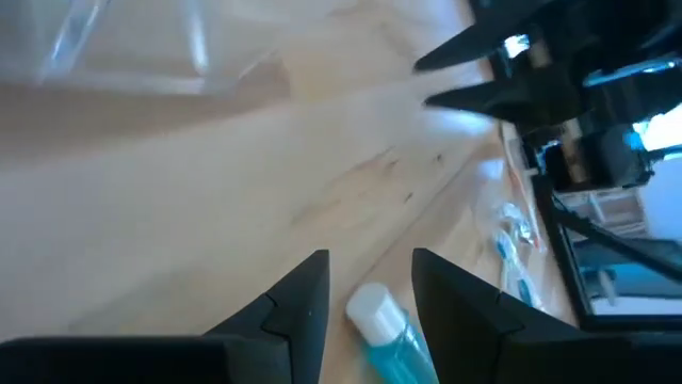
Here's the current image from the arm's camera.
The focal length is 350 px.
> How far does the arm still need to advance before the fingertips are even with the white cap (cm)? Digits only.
3.8
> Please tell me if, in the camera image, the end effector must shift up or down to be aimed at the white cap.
down
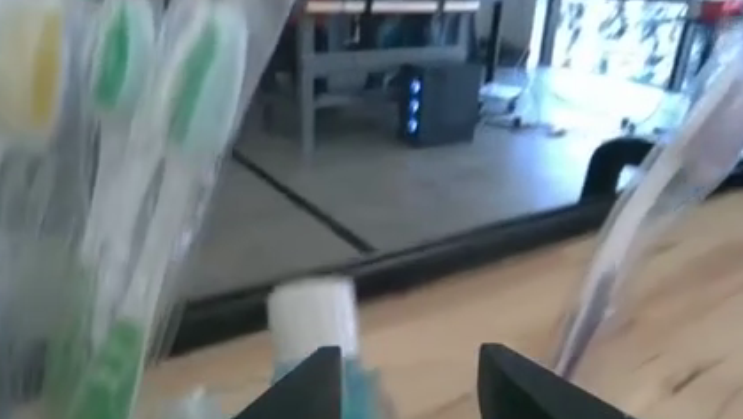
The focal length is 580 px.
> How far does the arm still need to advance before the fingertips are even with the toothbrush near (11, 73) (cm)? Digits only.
2.3
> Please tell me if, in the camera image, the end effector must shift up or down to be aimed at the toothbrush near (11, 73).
up
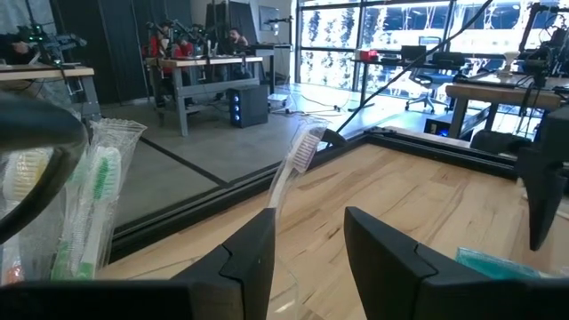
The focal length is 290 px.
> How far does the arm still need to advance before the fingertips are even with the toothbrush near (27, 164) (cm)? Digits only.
4.9
